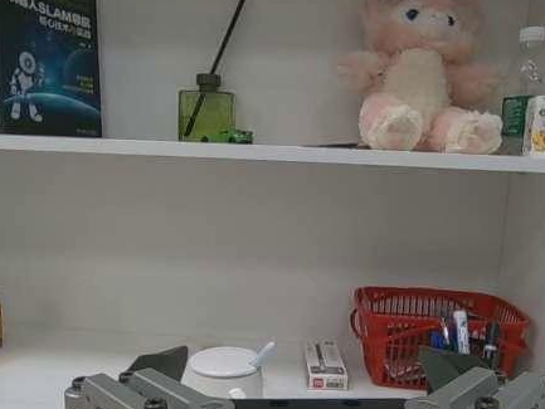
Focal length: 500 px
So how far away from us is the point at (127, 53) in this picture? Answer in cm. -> About 85.9 cm from the camera.
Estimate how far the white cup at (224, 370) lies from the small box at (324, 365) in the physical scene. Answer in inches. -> Looks like 9.7 in.
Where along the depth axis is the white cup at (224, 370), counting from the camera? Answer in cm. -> The camera is 53.2 cm from the white cup at (224, 370).
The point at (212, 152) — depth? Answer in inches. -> Looks like 20.6 in.
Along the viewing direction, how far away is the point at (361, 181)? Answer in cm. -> The depth is 85.3 cm.
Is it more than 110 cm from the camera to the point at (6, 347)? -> no
